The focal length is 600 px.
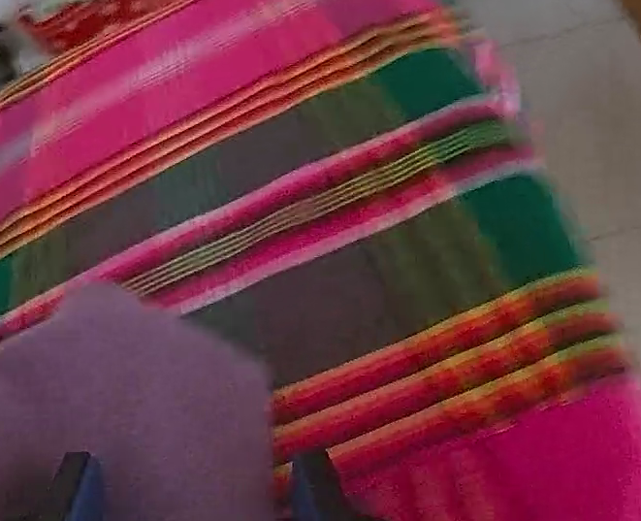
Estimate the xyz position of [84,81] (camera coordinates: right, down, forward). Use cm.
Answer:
(-13.2, -10.7, 31.8)

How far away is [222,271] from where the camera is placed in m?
0.189

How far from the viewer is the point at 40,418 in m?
0.135

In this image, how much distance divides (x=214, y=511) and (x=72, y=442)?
3.9cm

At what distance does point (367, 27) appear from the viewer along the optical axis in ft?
0.830

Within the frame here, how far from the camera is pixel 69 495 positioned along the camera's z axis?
3.63 inches

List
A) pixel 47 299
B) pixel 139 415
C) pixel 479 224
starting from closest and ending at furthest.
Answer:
pixel 139 415
pixel 479 224
pixel 47 299

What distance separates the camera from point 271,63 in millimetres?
258

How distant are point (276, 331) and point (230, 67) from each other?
0.498 feet

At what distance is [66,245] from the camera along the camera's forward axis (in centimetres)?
22.6

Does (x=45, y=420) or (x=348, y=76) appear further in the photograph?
(x=348, y=76)

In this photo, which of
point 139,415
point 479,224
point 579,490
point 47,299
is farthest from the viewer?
point 47,299

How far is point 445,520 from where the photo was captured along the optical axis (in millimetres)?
121

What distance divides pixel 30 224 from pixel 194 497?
17.2cm

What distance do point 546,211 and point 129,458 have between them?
131 millimetres

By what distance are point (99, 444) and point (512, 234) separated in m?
0.123

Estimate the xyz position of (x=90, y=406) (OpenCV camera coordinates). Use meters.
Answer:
(-0.058, 0.037, 0.140)

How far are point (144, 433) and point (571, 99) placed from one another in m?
1.294

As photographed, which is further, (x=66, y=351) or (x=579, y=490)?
(x=66, y=351)

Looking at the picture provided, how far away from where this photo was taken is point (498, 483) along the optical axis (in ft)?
0.402

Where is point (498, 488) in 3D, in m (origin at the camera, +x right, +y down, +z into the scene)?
(0.041, 0.049, 0.122)

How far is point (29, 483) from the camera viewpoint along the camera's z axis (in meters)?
0.123

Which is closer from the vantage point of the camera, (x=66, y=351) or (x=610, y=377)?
(x=610, y=377)
